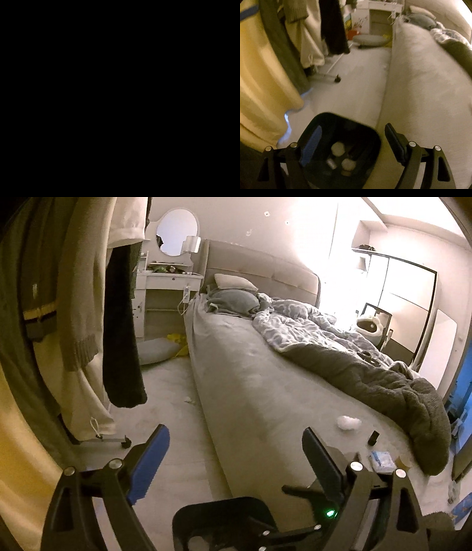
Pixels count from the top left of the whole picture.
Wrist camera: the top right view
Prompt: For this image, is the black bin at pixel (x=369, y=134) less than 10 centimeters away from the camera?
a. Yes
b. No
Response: b

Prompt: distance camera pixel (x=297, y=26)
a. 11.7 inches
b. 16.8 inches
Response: a

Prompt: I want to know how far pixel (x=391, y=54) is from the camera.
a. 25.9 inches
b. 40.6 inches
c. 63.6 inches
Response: b

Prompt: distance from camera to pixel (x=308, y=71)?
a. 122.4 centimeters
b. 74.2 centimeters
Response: b

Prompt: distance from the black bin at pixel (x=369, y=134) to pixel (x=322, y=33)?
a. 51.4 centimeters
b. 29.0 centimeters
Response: a

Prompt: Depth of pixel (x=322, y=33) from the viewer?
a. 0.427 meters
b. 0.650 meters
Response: a

